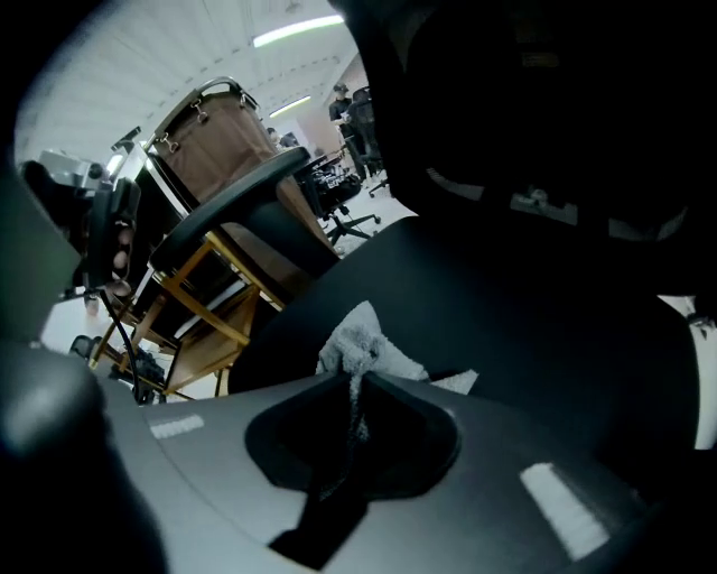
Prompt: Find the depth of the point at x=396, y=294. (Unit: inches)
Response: 7.7 in

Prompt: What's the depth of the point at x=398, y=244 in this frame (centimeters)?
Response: 25.1 cm

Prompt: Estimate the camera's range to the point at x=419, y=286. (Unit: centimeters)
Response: 19.4 cm

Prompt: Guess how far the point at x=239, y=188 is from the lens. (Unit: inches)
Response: 6.4 in

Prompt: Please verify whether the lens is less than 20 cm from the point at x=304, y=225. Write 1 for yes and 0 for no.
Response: 0

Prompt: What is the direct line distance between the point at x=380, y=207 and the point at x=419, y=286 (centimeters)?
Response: 177.5 cm

